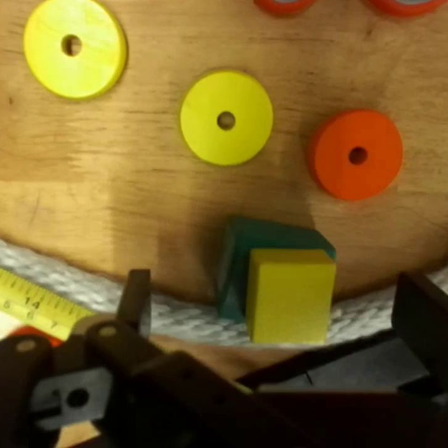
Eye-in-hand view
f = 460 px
To be in the horizontal centre of the wrist-camera image, the yellow block near (293, 274) would need to be nudged to the left.
The translation of the yellow block near (293, 274) that puts it where the green block near (251, 234) is, in camera coordinates, is 0.013 meters left, 0.014 meters up and 0.017 meters forward.
